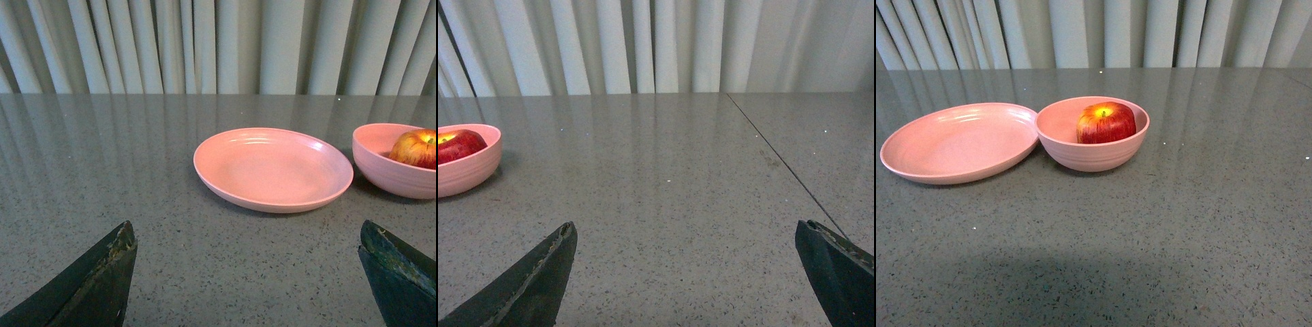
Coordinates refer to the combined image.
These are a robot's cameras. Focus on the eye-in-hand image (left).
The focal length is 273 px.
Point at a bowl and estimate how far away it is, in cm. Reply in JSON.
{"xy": [395, 173], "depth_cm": 27.9}
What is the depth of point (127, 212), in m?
0.289
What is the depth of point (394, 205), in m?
0.303
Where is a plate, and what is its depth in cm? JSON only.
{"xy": [272, 171], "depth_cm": 35.8}
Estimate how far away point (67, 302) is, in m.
0.063
